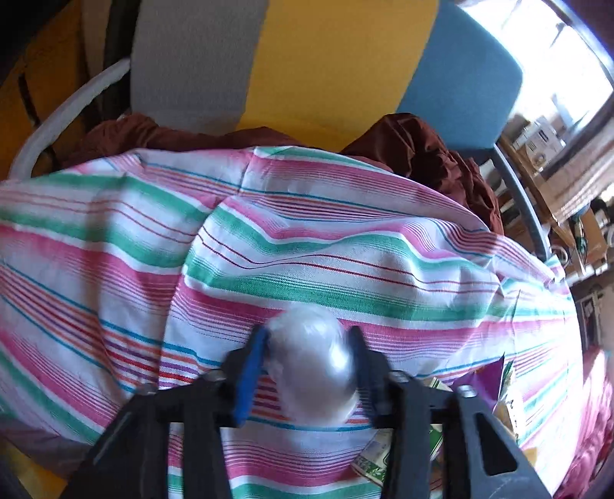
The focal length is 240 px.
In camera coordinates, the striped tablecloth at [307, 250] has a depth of 6 in.
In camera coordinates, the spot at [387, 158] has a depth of 12 in.
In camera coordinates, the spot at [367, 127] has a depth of 21 in.
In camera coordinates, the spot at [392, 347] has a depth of 6 in.
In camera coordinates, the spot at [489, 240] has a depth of 8 in.
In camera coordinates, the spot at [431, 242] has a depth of 7 in.
